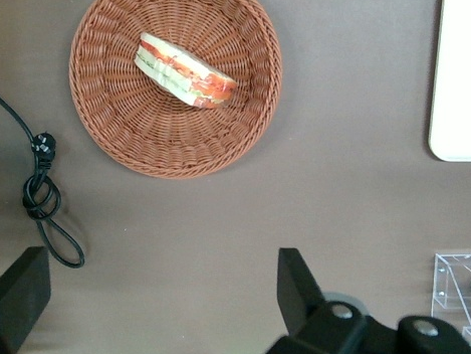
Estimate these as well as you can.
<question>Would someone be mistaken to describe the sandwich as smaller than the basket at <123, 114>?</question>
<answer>no</answer>
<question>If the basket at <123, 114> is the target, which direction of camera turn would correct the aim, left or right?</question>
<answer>left</answer>
